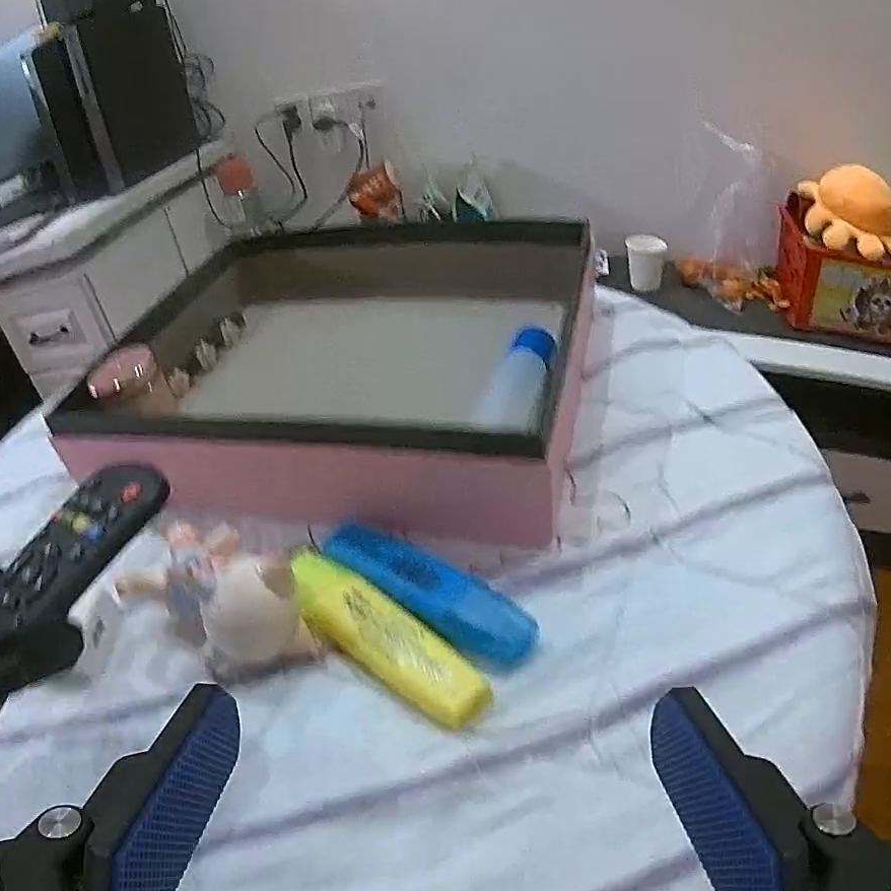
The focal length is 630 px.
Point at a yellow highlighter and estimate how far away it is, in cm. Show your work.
Pixel: (410, 659)
Edges: (362, 666), (406, 611)
Apparent size = sqrt((406 - 362)^2 + (666 - 611)^2) = 70 px
Actual size: about 2.6 cm
Distance from the camera = focal length * actual size / apparent size = 630 * 2.6 / 70 = 23.4 cm
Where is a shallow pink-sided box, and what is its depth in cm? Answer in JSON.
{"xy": [359, 365], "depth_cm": 37.8}
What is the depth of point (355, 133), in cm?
105.9
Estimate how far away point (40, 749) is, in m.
0.219
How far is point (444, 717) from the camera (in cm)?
20.8
